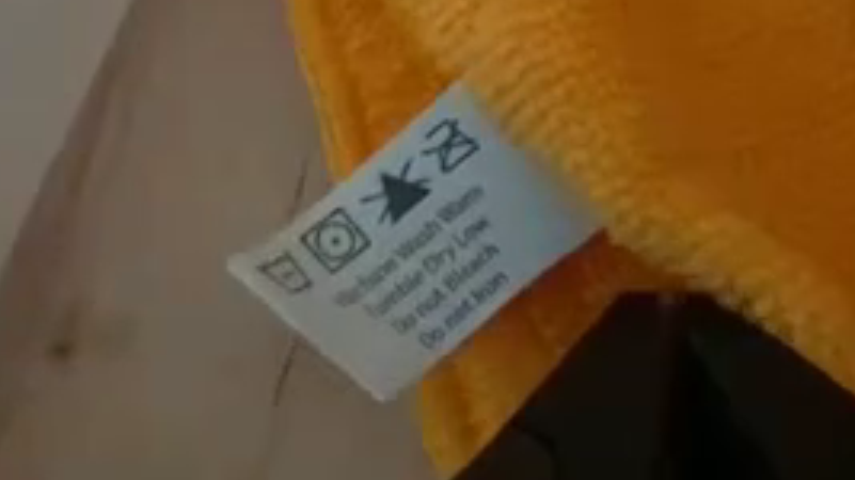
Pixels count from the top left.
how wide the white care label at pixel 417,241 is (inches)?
Around 0.7 in across.
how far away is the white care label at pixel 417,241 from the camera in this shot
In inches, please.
Approximately 4.0 in.
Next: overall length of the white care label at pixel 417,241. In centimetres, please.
About 2.8 cm, I think.
